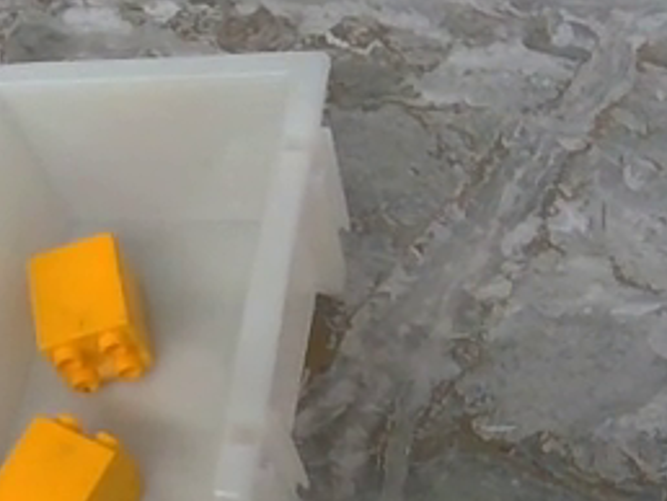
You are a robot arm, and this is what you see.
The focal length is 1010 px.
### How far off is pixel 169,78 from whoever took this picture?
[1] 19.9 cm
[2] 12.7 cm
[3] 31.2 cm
3

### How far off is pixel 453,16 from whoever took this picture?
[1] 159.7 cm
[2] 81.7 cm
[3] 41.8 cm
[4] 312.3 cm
3

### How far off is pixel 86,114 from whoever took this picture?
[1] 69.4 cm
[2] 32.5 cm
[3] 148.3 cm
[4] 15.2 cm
2

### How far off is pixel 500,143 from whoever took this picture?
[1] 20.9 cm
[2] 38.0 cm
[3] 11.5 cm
2

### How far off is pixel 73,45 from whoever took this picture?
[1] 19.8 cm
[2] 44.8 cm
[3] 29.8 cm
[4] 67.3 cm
2

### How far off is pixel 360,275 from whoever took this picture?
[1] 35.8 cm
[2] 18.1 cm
1

